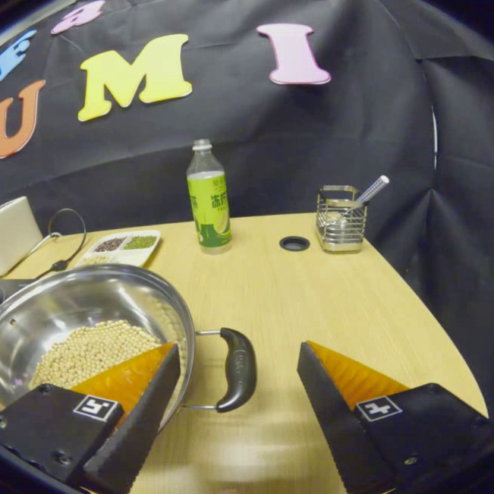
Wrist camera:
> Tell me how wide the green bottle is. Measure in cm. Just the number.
5.8
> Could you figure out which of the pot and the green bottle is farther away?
green bottle
